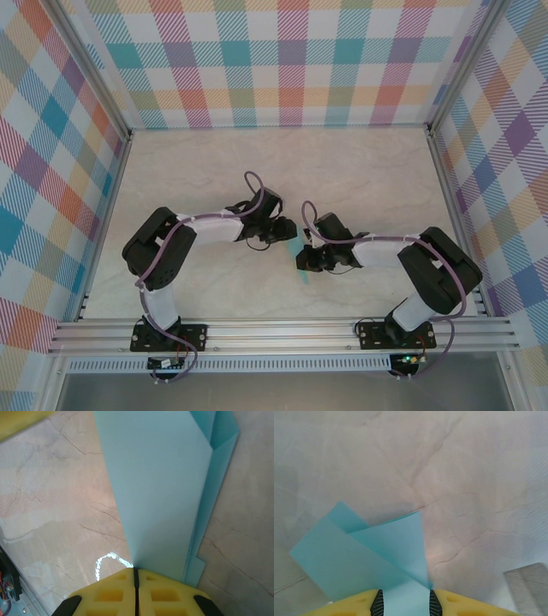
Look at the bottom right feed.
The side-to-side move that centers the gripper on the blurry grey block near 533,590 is 6.5cm right.
